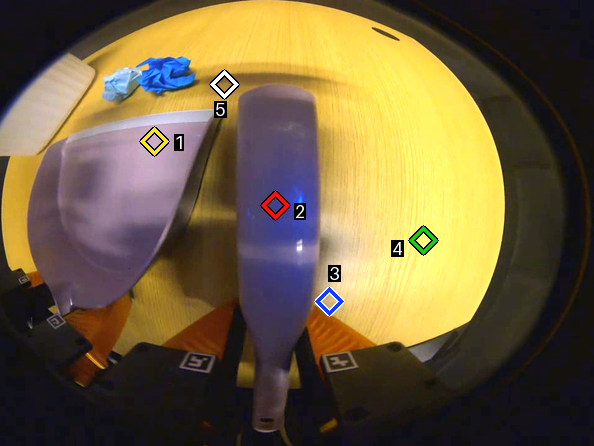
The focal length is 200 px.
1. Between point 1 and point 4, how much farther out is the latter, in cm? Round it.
4 centimetres.
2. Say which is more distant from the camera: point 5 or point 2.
Point 5.
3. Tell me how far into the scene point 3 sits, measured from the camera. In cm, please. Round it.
14 centimetres.
